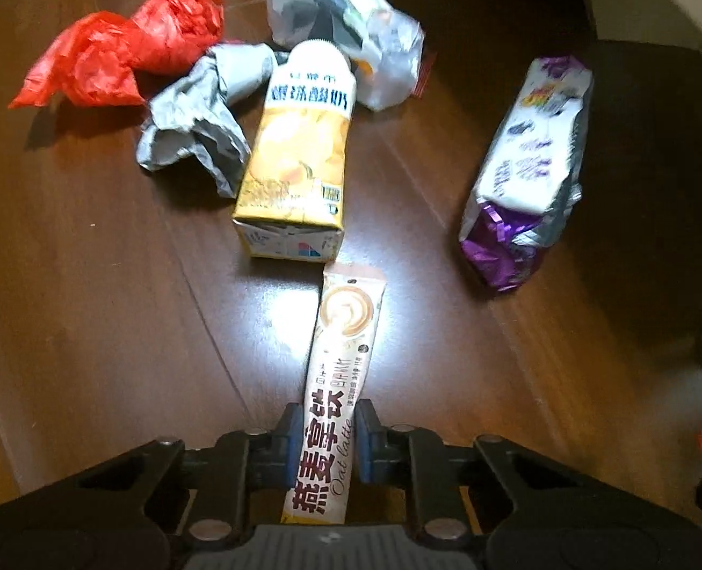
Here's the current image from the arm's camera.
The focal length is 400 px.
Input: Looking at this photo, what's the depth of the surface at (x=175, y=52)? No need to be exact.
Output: 8in
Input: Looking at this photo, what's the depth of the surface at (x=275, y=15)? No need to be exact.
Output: 9in
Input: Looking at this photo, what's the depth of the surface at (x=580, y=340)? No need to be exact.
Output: 9in
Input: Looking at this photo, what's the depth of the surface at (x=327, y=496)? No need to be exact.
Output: 5in
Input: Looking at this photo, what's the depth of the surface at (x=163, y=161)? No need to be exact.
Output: 7in
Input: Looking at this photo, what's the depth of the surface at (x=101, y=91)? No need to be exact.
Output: 8in
